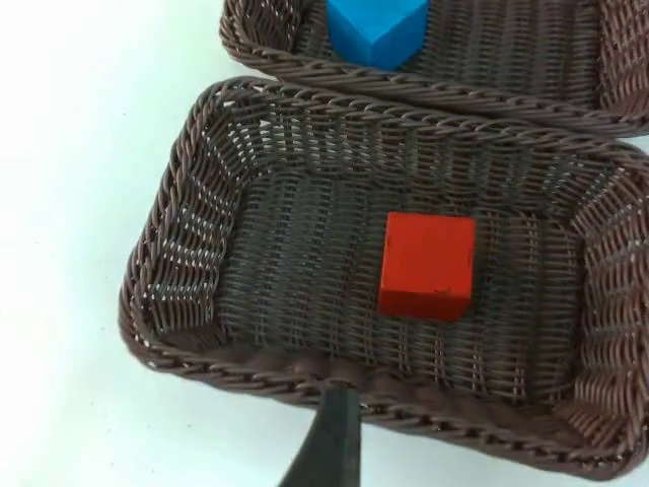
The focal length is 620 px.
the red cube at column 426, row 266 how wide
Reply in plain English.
My estimate is 0.050 m.

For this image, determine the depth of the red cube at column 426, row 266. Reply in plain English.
It's about 0.341 m away.

